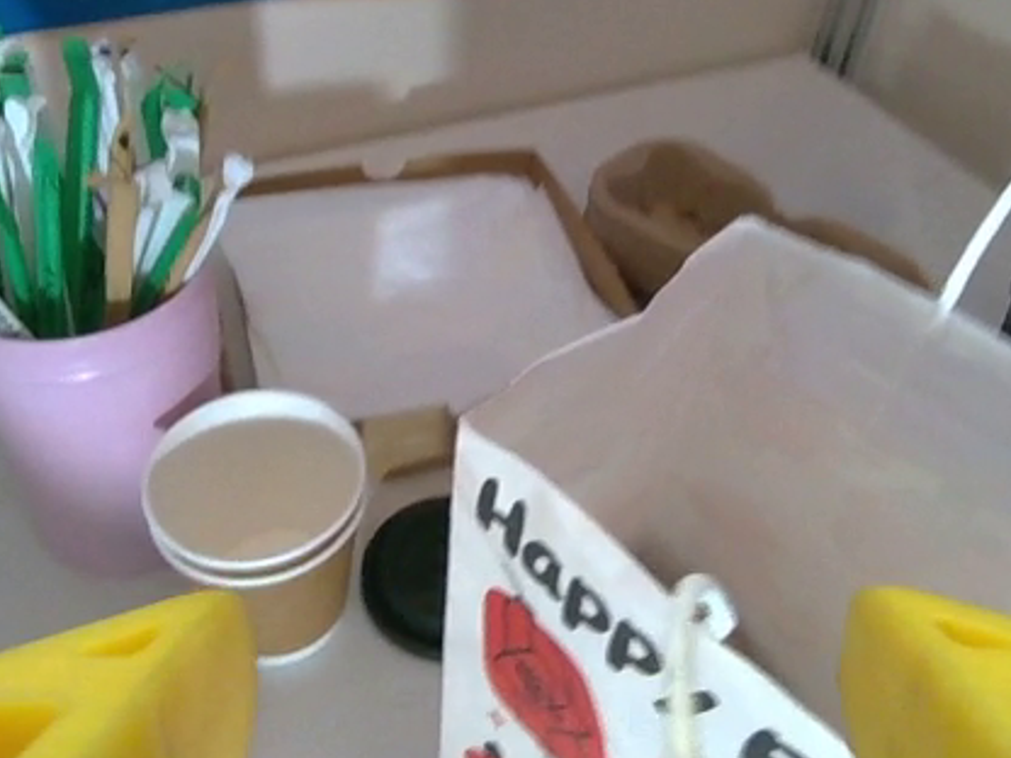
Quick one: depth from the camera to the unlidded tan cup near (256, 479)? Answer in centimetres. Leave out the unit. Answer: 38.7
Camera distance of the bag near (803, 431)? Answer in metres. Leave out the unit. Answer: 0.298
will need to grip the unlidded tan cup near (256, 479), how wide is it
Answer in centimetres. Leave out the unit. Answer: 8.6
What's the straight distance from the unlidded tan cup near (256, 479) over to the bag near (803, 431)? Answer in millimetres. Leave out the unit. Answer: 218
